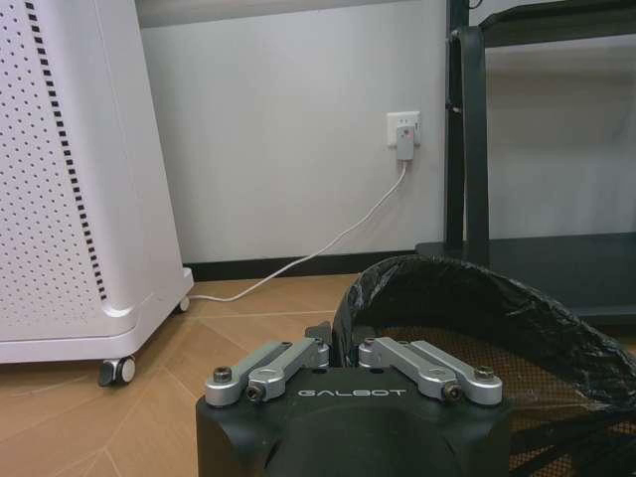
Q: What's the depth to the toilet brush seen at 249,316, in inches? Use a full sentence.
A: I can't find the toilet brush in this picture.
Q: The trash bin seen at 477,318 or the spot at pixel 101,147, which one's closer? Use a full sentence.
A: In the depth comparison of the spot at pixel 101,147 and the trash bin seen at 477,318, the closer one is the trash bin seen at 477,318.
